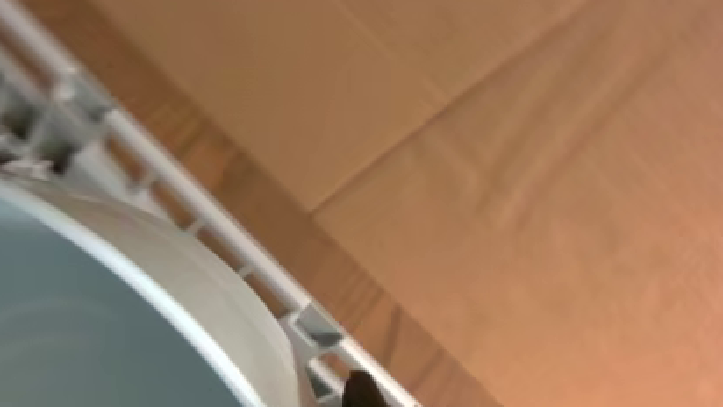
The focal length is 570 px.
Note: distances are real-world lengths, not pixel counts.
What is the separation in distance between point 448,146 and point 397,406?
0.594 ft

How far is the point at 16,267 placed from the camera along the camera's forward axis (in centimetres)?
10.9

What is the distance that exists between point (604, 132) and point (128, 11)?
371mm

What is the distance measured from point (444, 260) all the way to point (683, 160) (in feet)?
0.62

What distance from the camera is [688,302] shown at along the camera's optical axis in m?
0.41

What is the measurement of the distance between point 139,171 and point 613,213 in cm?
31.2

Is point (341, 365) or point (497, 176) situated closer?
point (341, 365)

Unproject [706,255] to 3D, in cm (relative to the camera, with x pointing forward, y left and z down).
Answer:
(38.5, -22.6, 3.4)

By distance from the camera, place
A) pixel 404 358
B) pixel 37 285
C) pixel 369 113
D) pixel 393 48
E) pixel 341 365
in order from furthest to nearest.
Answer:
pixel 404 358, pixel 369 113, pixel 393 48, pixel 341 365, pixel 37 285

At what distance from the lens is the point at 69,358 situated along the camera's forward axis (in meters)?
0.12

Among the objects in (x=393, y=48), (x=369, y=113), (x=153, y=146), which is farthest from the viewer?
(x=369, y=113)

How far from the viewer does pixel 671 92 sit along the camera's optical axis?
336 millimetres

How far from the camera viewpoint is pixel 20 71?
32.6 centimetres

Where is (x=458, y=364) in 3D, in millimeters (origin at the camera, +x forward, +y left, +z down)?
(549, -93, 154)

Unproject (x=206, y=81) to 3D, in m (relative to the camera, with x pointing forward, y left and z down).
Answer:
(0.466, 0.129, -0.101)

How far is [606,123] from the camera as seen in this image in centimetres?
36.0

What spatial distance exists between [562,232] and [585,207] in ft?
0.09

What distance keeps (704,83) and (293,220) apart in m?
0.31

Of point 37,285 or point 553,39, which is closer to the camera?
point 37,285

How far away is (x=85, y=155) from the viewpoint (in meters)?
0.34

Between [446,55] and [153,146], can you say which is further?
[446,55]

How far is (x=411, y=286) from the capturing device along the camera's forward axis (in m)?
0.51

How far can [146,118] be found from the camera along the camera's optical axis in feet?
1.46
